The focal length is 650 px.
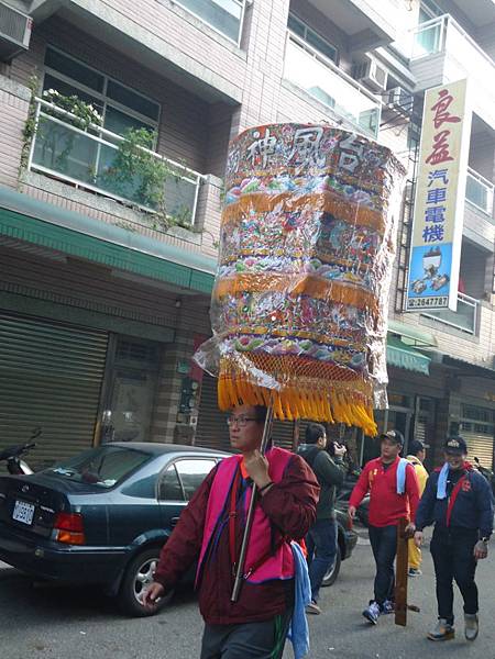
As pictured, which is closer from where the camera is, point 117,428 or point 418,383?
point 117,428

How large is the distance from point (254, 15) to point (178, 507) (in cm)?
1024

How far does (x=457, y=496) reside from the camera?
5832mm

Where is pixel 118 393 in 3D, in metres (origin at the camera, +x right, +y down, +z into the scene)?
(-2.18, 1.08, 10.92)

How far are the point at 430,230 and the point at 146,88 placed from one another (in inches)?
283

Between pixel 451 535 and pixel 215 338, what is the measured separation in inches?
139

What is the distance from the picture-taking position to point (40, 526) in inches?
203

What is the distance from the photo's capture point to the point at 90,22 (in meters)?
10.2

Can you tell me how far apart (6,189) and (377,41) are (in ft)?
38.4

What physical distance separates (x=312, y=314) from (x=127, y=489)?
304cm

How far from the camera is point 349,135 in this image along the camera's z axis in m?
3.36

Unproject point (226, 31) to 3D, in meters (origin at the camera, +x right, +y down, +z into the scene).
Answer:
(-0.41, -5.66, 12.28)

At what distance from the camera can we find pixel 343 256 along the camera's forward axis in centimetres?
333

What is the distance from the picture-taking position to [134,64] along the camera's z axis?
11.6 meters

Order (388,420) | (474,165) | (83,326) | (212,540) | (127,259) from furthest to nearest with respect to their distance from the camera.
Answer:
(474,165) > (388,420) > (83,326) > (127,259) > (212,540)

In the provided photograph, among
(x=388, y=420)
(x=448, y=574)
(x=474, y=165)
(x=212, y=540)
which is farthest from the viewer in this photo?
(x=474, y=165)

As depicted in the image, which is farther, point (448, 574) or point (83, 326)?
point (83, 326)

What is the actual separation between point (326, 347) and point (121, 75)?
985 centimetres

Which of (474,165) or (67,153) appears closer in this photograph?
(67,153)

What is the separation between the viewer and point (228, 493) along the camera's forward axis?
2982mm

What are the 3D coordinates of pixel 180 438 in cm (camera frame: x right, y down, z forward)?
(-116, 191, 1130)

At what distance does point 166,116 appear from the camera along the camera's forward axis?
481 inches

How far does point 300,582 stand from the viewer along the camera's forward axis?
2.92 meters
